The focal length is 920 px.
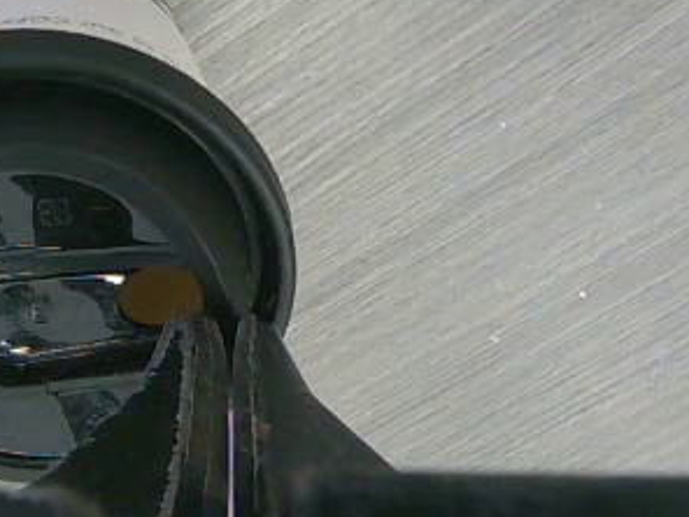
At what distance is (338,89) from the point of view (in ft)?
0.907

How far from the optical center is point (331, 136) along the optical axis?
0.285 metres

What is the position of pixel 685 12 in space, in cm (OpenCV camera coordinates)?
(10.3, -7.5, 28.5)

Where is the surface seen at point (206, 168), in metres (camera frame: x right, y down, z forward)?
(-0.023, -0.015, 0.148)

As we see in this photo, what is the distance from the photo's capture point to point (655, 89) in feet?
0.977

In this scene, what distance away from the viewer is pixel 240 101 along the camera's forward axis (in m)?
0.272

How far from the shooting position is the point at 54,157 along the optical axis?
0.132 m

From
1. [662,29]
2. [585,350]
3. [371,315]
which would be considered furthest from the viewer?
[585,350]

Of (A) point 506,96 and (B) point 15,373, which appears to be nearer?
(B) point 15,373

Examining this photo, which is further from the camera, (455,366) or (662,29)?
(455,366)

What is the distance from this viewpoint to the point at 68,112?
0.136m

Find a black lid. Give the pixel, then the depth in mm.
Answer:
[38,248], 143 mm

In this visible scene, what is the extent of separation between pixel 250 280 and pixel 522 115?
0.160 metres

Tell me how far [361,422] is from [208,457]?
27.0 cm

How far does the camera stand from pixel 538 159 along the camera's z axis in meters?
0.303

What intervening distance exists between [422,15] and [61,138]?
0.161m

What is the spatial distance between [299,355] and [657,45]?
0.510 ft

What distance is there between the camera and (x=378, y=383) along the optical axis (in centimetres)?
34.3
